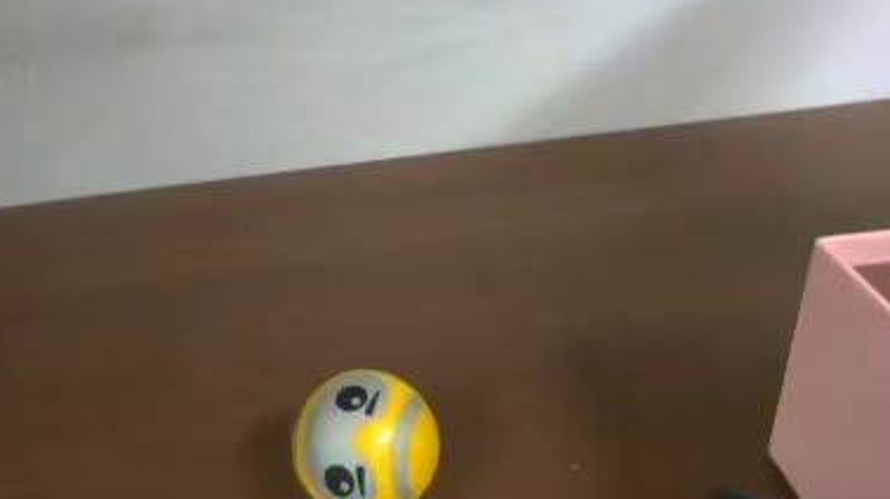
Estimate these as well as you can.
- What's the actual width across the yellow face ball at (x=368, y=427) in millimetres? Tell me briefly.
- I'd put it at 55 millimeters.
